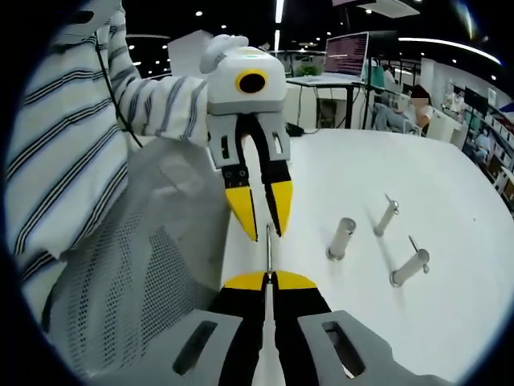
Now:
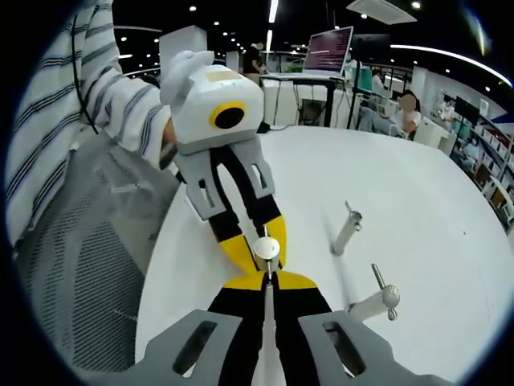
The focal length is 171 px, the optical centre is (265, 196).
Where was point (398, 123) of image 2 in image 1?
[411, 118]
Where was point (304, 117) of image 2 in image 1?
[321, 115]
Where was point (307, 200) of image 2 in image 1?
[350, 195]
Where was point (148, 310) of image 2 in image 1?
hidden
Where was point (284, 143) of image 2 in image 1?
[320, 146]
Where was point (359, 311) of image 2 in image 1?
[401, 274]
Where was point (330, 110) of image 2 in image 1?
[350, 111]
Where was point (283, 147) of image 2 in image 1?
[320, 150]
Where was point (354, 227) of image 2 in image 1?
[393, 213]
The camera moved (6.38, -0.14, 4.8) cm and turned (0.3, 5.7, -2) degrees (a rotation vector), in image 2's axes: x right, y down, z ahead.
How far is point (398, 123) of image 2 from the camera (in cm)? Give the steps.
In image 1: (411, 118)
Lens distortion: too large to triangulate
Depth by eye ≈ 141.3 cm
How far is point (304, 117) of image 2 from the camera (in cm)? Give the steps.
In image 1: (321, 115)
Lens distortion: too large to triangulate
Depth by eye ≈ 215.9 cm
